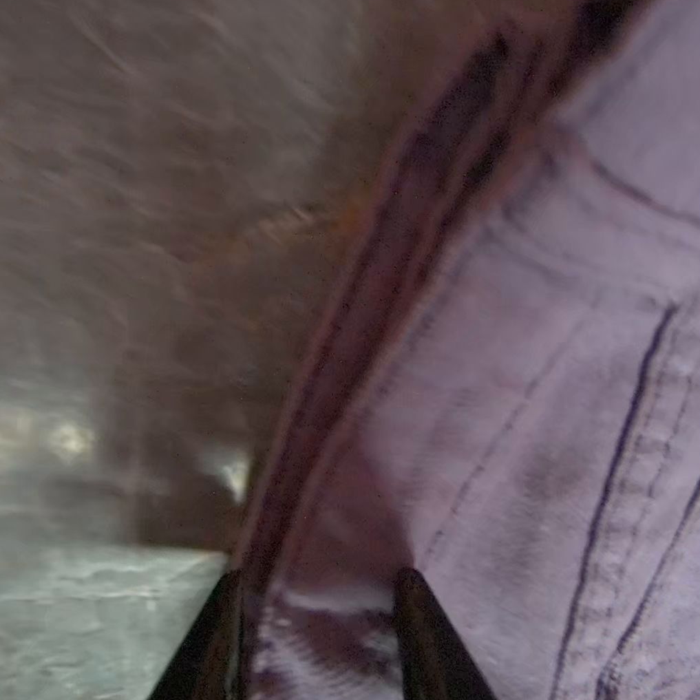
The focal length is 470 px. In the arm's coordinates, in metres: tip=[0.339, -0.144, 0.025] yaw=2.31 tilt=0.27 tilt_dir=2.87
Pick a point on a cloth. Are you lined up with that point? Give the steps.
Cloth: at (639, 403)
Spot straight below the gripper: (300, 541)
Error right in the image ≈ 0.068 m
Error up in the image ≈ 0.034 m
Image right, in the arm's axes = (cos(yaw), sin(yaw)) = (cos(2.31), sin(2.31)) = (-0.674, 0.739)
Image up, in the arm's axes = (-sin(yaw), cos(yaw)) = (-0.739, -0.674)
Move = error right · image right + error up · image up = 0.068 · (-0.674, 0.739) + 0.034 · (-0.739, -0.674) = (-0.071, 0.027) m
New position = tip + move = (0.339, -0.144) + (-0.071, 0.027) = (0.268, -0.117) m
Distance to move = √((-0.071)² + 0.027²) = 0.076 m
Lined up (within 0.02 m)? 0.076 ≥ 0.02, so no
